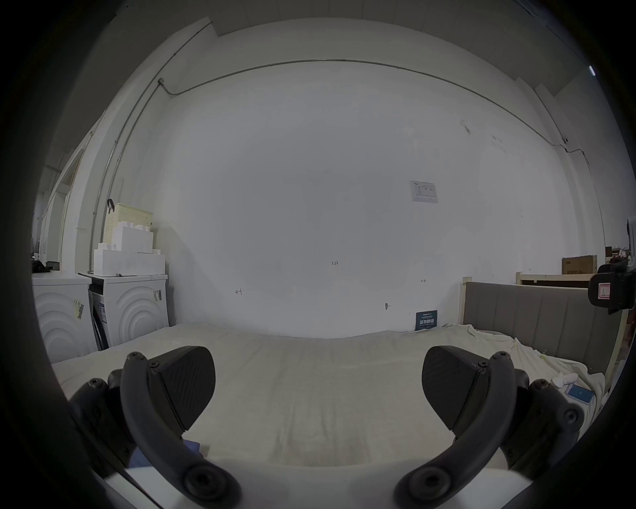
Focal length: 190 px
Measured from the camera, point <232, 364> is 665 mm away.
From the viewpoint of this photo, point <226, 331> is 1062 mm away.
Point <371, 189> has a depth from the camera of 1209 mm.
